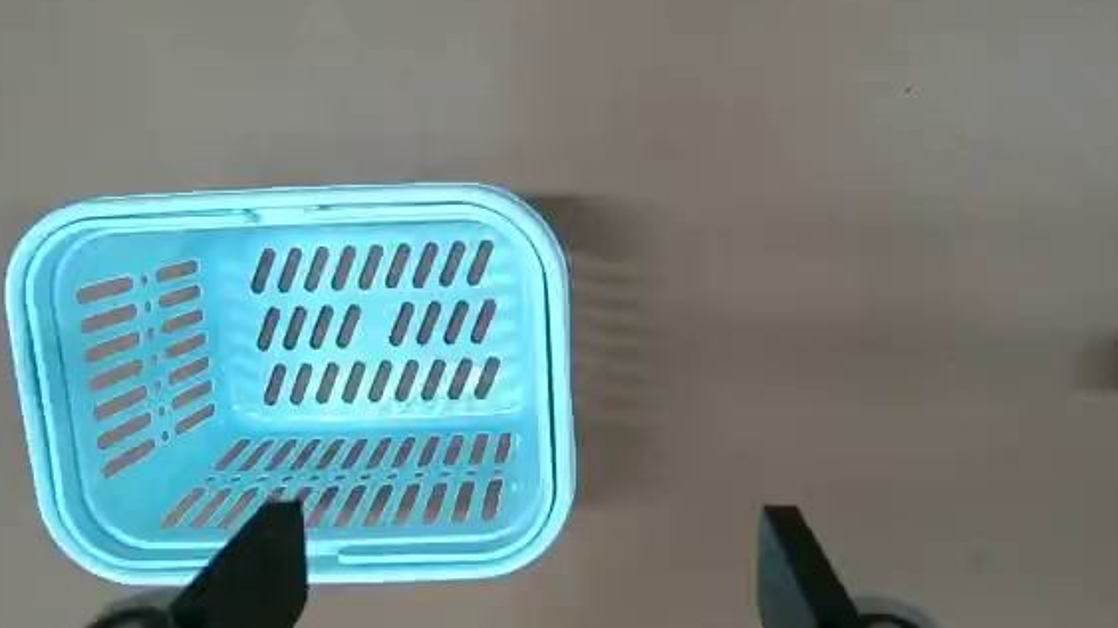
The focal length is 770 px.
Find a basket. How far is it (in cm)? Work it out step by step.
Pixel: (60, 378)
Edge pixels: (18, 398), (570, 376)
Span in the image = √((570 - 18)² + (398 - 376)²) = 552 px
True span ≈ 32.3 cm
Distance from the camera = focal length × true span / span in the image = 770 × 32.3 / 552 = 45.1 cm
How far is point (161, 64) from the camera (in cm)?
59.3
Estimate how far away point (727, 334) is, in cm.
61.7
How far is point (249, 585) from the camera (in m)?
0.117
